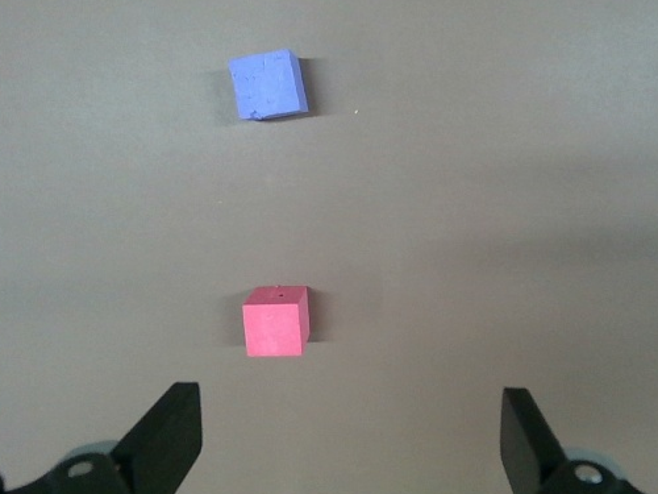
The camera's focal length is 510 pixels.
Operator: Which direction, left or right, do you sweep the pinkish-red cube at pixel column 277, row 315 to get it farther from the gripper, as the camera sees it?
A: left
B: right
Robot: A
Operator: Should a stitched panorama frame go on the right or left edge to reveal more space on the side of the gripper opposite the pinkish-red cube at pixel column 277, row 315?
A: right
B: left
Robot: A
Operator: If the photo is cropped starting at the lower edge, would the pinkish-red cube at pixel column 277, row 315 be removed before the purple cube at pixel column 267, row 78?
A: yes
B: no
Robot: A
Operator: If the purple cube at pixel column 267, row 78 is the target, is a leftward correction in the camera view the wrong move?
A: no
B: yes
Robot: A
